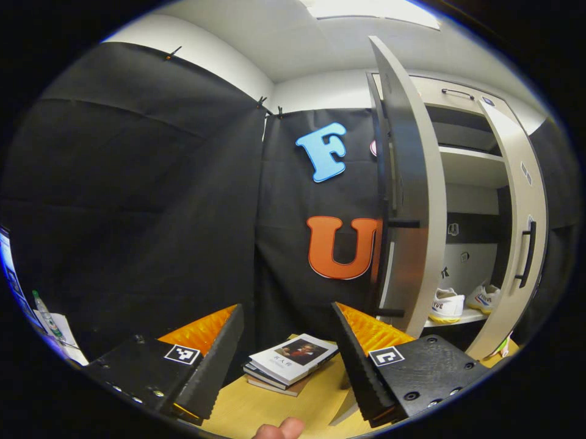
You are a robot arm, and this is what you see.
Need depth of the surface at (171, 249) from the camera. Give it in m. A rough figure will do.
=> 0.56
Determine the distance from the surface at (223, 203) to the surface at (263, 145). Give it in m. A rough figure will do.
=> 0.45
Can you tell how far the surface at (307, 306) is from the camera? Give it in m. A rough figure will do.
=> 0.80
Guess how far the surface at (326, 225) is from the lens. Give it in m. A rough figure will do.
=> 0.85
Who is nearer to the camera, the surface at (263, 145) or the surface at (223, 203)?
=> surface at (223, 203)
